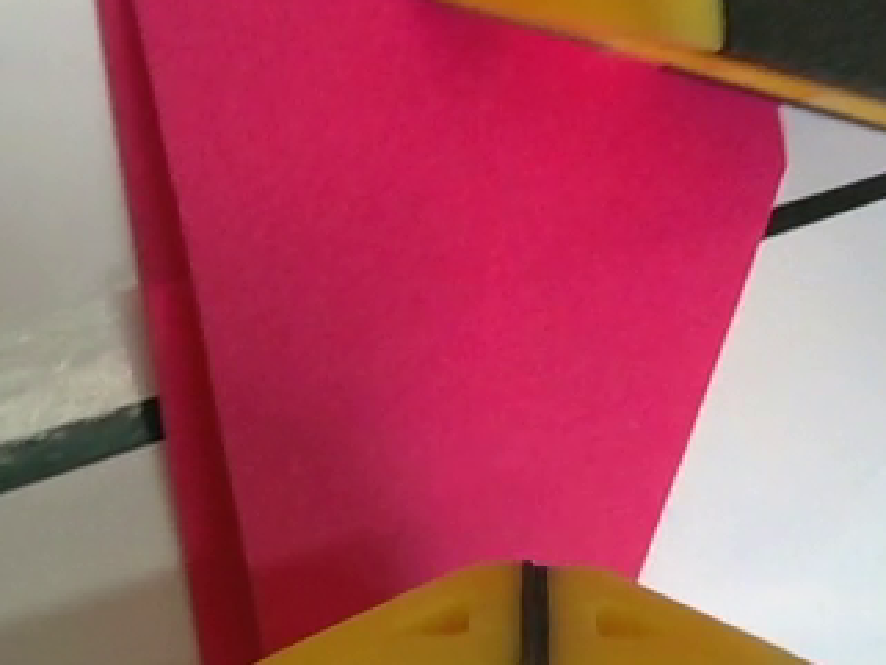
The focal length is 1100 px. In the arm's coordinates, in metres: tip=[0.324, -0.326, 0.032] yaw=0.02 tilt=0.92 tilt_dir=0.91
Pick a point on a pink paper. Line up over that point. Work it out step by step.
Pink paper: pixel (473, 233)
Spot straight below the gripper: (395, 596)
Offset right in the picture ≈ 0.009 m
Offset up in the picture ≈ 0.039 m
Picture right, in the arm's axes = (cos(yaw), sin(yaw)) = (cos(0.02), sin(0.02)) = (1.000, 0.020)
Picture up, in the arm's axes = (-sin(yaw), cos(yaw)) = (-0.020, 1.000)
Move = offset right · picture right + offset up · picture up = 0.009 · (1.000, 0.020) + 0.039 · (-0.020, 1.000) = (0.008, 0.039) m
Goal = tip + move = (0.324, -0.326) + (0.008, 0.039) = (0.332, -0.287) m
Distance to move = √(0.008² + 0.039²) = 0.040 m
Lined up before moving (within 0.02 m)? 0.040 ≥ 0.02, so no
